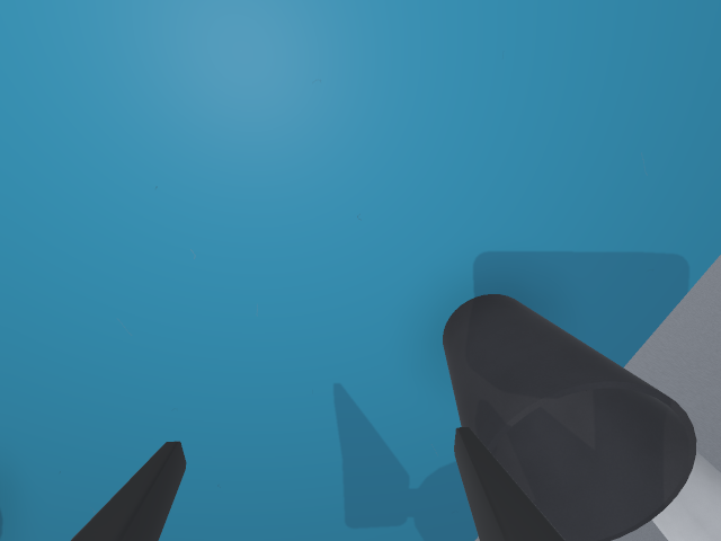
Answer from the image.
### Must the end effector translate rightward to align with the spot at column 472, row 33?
yes

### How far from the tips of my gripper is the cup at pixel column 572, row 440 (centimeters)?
16.2 centimeters

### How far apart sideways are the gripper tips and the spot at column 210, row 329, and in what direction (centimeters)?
8.4 centimeters to the left

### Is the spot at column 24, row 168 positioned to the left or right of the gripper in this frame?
left

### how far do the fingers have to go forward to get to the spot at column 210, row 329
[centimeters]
13.6 centimeters

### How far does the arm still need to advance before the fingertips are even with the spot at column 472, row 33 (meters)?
0.143 meters

